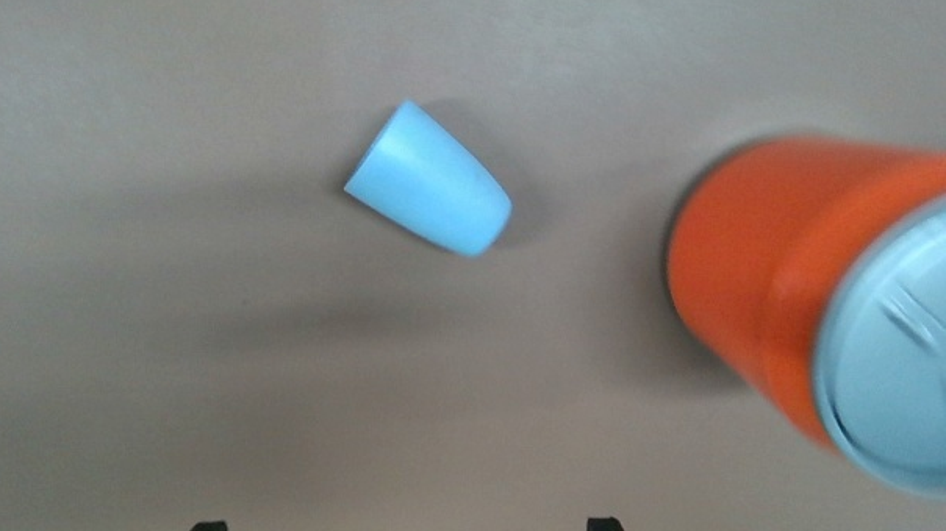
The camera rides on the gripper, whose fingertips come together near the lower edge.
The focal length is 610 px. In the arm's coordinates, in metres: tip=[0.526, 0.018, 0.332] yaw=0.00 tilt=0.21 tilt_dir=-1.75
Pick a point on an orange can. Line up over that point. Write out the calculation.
Orange can: pixel (806, 263)
Spot straight below the gripper: (447, 249)
Offset right in the image ≈ 0.191 m
Offset up in the image ≈ 0.031 m (measured in the arm's xy plane; from this camera angle, the point appears below the landing spot)
Image right, in the arm's axes = (cos(yaw), sin(yaw)) = (cos(0.00), sin(0.00)) = (1.000, 0.000)
Image up, in the arm's axes = (-sin(yaw), cos(yaw)) = (0.000, 1.000)
Move = offset right × image right + offset up × image up = 0.191 × (1.000, 0.000) + 0.031 × (0.000, 1.000) = (0.191, 0.031) m
Goal = tip + move = (0.526, 0.018) + (0.191, 0.031) = (0.717, 0.049) m
Length of the move = √(0.191² + 0.031²) = 0.193 m
Lined up before moving (within 0.02 m)? 0.193 ≥ 0.02, so no
